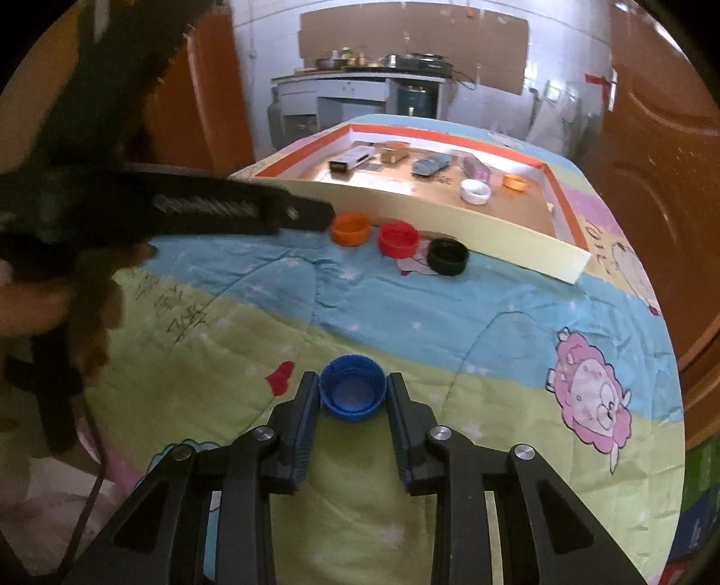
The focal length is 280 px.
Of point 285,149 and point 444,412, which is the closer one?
point 444,412

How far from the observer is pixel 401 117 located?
0.556 m

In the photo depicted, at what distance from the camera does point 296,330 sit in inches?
6.20

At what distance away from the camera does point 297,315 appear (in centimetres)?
16.5

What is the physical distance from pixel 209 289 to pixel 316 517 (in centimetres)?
16.2

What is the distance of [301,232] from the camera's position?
0.719ft

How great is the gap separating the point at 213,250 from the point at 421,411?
0.206 metres

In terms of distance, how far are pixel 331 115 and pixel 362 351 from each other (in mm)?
2114

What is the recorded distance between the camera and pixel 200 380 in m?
0.136

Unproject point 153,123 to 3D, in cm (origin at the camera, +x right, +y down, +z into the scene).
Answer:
(-22.6, -20.7, 19.5)

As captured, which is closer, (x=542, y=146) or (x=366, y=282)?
(x=366, y=282)

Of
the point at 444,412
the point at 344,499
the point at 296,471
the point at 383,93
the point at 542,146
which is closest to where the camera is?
the point at 296,471

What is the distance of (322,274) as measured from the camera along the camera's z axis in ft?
0.611

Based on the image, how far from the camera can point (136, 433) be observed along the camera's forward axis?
0.111 m

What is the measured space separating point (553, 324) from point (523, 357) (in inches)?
1.58

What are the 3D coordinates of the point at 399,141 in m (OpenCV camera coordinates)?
(0.059, -0.226, 0.326)

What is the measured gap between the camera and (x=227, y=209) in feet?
0.245

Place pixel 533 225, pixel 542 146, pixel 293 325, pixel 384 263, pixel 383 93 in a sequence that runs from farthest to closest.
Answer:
pixel 383 93 > pixel 542 146 > pixel 533 225 > pixel 384 263 > pixel 293 325

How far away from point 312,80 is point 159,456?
205.2cm

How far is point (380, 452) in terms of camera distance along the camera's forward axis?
0.111 meters

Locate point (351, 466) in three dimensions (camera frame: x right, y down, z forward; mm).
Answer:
(-2, 69, 108)

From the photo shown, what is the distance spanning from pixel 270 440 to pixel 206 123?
359mm

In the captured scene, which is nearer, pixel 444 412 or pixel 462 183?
pixel 444 412
